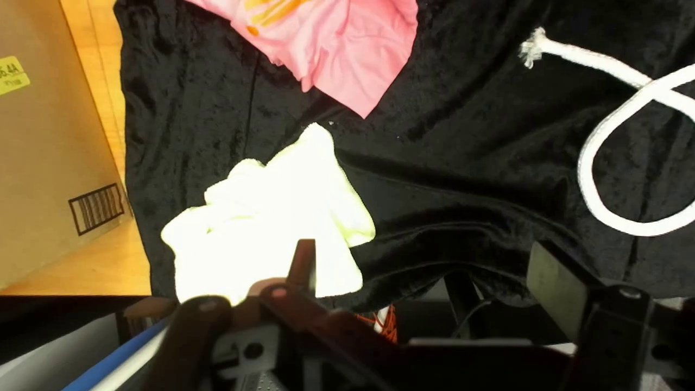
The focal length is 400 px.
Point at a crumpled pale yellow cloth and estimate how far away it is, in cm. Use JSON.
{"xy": [266, 218], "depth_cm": 43.9}
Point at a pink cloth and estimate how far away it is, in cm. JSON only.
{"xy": [337, 49], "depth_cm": 39.1}
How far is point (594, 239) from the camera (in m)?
0.44
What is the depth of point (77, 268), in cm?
51.9
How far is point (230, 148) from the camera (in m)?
0.46
